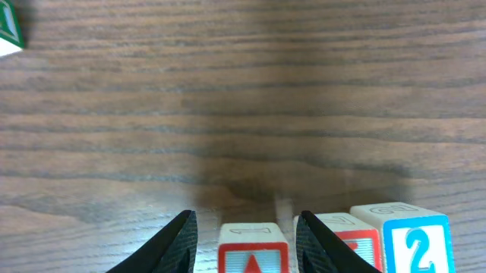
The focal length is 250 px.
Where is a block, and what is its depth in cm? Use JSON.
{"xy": [254, 245], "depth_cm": 10.0}
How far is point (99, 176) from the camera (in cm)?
12.8
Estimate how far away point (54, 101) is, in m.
0.131
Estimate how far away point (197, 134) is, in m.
0.133
